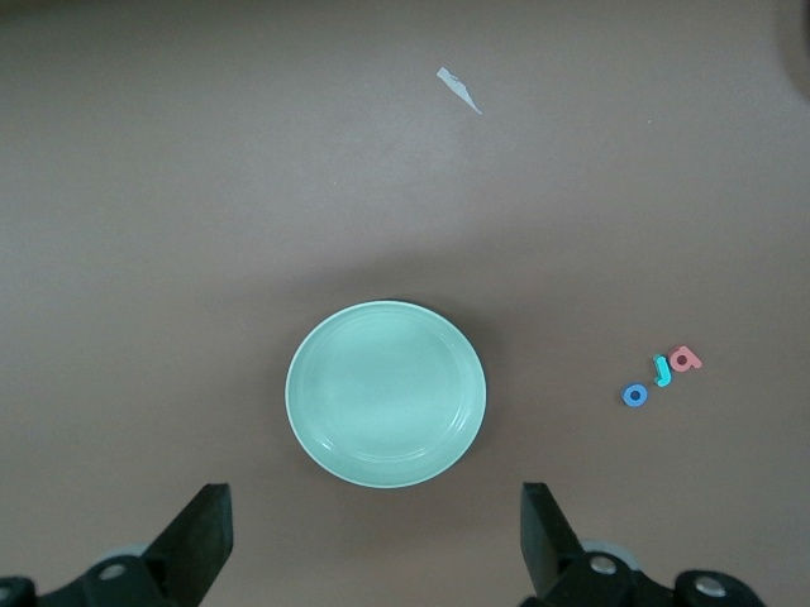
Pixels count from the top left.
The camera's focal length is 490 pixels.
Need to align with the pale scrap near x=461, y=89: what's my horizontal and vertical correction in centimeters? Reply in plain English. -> Move 5.8 centimetres to the right and 24.0 centimetres up to align with the pale scrap near x=461, y=89.
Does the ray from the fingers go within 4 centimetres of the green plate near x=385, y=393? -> No.
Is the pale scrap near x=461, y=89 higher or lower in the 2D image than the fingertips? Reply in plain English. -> In the 2D image, the pale scrap near x=461, y=89 appears higher than the fingertips.
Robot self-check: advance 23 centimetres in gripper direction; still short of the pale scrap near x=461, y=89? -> Yes.
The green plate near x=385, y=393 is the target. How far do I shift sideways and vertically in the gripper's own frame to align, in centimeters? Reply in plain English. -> To center the green plate near x=385, y=393 on the tool axis, the gripper moves 1.5 centimetres to the left and 5.6 centimetres down.
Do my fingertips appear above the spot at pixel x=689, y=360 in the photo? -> No.
